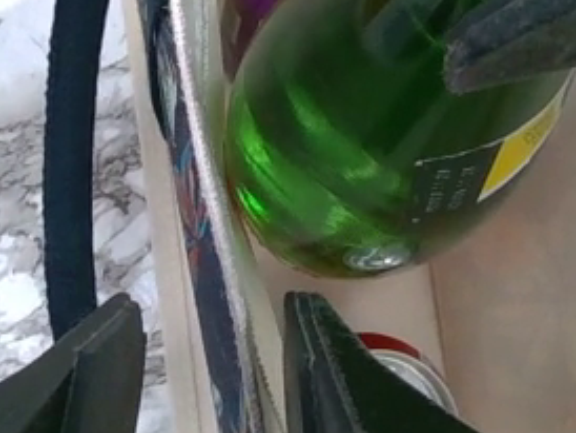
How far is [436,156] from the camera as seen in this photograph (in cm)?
12.4

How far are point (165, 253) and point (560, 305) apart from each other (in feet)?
0.569

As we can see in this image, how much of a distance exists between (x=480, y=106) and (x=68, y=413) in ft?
0.225

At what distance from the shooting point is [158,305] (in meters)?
0.379

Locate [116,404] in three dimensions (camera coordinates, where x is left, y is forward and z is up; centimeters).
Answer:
(2.5, 11.9, -2.7)

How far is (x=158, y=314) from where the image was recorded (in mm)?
378

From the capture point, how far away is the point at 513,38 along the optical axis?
0.084 m

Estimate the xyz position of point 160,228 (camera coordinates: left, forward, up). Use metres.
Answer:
(0.060, 0.383, -0.005)

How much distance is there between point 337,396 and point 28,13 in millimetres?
342

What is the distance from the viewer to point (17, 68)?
0.383 m

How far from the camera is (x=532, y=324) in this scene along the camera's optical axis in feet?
1.130

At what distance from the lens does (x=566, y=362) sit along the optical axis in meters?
0.331

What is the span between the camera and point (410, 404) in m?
0.093

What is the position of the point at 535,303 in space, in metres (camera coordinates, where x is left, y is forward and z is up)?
(-0.101, 0.342, -0.036)

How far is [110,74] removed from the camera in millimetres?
390
